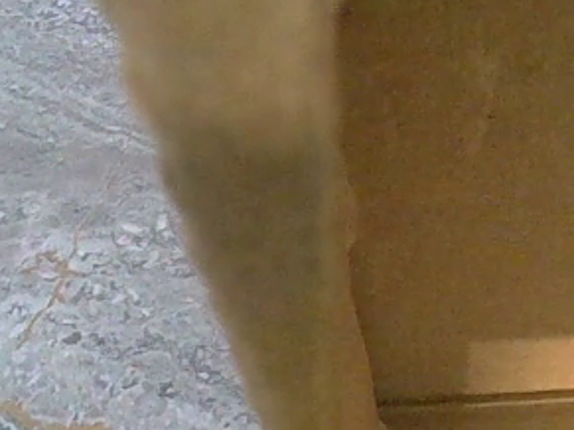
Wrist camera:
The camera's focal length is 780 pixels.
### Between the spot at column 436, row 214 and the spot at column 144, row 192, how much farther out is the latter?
About 7.0 cm.

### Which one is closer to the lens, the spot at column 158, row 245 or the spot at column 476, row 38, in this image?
The spot at column 476, row 38.

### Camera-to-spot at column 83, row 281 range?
About 15.5 cm.

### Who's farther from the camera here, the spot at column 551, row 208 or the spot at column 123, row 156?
The spot at column 123, row 156.

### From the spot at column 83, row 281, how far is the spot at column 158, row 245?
About 1.6 cm.

